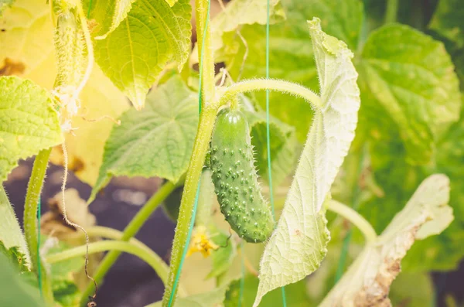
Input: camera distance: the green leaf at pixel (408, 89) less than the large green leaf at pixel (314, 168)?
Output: no
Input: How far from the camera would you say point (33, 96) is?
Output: Its depth is about 431 millimeters.
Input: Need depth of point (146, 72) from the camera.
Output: Its depth is about 502 millimeters.
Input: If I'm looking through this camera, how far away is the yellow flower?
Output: The yellow flower sits about 526 millimeters away.
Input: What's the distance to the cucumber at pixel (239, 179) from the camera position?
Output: Approximately 462 millimeters.
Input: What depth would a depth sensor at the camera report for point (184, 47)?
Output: Approximately 481 millimeters.
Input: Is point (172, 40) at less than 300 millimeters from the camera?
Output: no
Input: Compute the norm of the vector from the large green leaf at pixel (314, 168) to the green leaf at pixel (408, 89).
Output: 321 millimeters
